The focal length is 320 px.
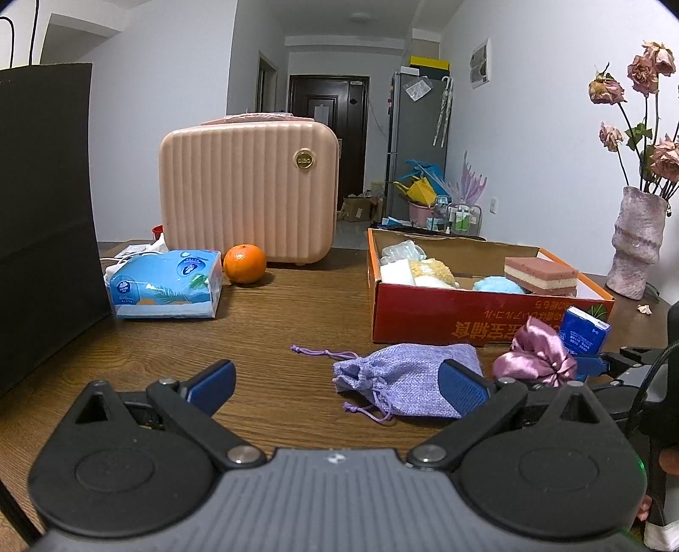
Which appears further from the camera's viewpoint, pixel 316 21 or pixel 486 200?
pixel 316 21

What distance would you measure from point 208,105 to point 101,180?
144.4 centimetres

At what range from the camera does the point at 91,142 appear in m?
2.327

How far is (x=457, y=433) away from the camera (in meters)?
0.067

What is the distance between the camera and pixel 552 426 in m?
0.060

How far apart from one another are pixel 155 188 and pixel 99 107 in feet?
4.061

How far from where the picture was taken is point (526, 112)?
1261 millimetres

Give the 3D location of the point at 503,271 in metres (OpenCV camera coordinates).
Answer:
(0.300, -0.024, 0.523)

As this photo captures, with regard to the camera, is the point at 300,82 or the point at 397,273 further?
the point at 300,82

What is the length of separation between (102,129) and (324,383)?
11.605 feet

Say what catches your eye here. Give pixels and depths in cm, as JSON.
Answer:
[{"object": "pink ribbed case", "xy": [250, 191], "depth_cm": 46.7}, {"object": "lilac drawstring pouch", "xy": [408, 378], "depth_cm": 24.1}, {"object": "pink layered sponge", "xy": [541, 274], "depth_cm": 34.8}, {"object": "shiny purple satin scrunchie", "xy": [537, 355], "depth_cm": 23.0}, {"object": "red cardboard box", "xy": [450, 310], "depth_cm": 31.1}, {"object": "small blue tissue packet", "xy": [584, 331], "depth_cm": 24.3}]

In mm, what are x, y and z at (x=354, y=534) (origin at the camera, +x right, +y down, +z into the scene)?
(2, 39, 38)

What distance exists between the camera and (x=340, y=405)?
0.817 feet

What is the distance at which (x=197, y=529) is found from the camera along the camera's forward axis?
3.6cm

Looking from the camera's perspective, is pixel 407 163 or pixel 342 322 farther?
pixel 407 163

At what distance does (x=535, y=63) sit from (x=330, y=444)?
70.98 inches

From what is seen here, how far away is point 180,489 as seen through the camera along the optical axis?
44 millimetres

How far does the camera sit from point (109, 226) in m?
2.709
